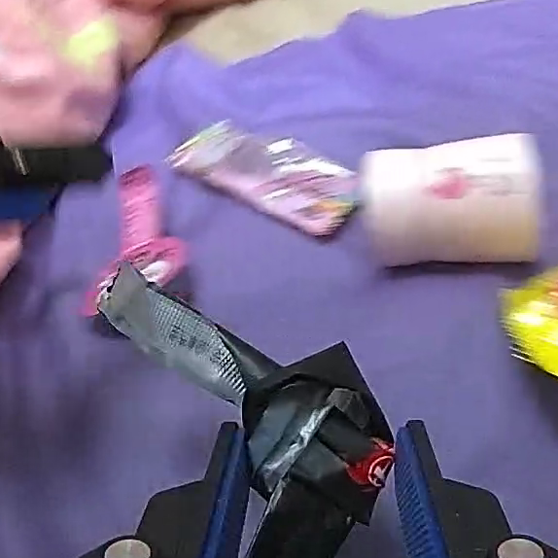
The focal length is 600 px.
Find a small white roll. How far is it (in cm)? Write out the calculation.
Position in the image: (451, 202)
Endpoints: (361, 207), (540, 196)
Size in pixels = √((540 - 361)² + (207 - 196)²) = 179 px
True size ≈ 6.9 cm
Depth = focal length · true size / size in pixels = 600 · 6.9 / 179 = 23.1 cm
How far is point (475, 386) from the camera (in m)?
0.195
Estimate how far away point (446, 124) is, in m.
0.316
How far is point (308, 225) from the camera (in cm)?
27.2
